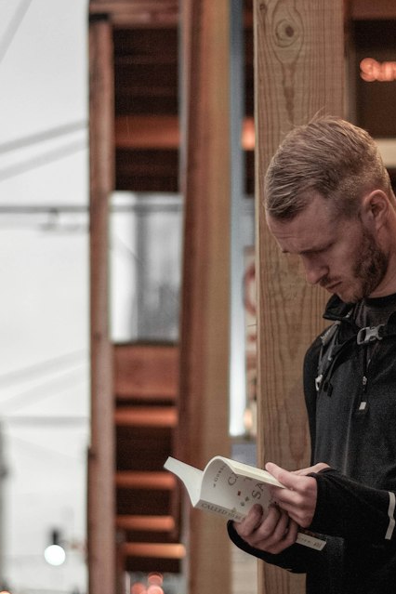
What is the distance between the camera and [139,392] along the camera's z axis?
45.8 feet

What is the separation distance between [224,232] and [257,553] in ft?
14.7

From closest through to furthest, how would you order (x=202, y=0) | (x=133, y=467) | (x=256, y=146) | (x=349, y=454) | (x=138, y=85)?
(x=349, y=454)
(x=256, y=146)
(x=202, y=0)
(x=138, y=85)
(x=133, y=467)

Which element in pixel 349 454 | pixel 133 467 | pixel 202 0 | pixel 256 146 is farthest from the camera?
pixel 133 467

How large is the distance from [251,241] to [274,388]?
3.97 m

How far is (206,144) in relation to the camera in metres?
7.82

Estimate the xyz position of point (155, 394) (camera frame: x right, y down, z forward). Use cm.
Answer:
(-29, 67, 1403)

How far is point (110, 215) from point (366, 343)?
6659 mm

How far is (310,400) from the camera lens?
372 cm

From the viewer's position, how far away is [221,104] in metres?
7.79

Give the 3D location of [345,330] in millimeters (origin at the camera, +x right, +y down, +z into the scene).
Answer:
(261, 59, 3598)

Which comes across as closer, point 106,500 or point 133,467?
point 106,500

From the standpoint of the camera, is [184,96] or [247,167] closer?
[184,96]

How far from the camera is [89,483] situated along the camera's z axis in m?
10.9

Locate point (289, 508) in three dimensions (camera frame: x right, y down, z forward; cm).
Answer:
(14, 33, 317)

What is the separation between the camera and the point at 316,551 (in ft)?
11.1

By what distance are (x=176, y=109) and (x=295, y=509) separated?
970 centimetres

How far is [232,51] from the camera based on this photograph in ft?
26.4

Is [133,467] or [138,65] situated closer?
[138,65]

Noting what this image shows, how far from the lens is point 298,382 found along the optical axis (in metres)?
4.00

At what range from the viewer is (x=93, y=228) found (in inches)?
396

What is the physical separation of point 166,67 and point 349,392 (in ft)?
27.8

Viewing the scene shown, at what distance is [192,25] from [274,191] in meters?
4.68
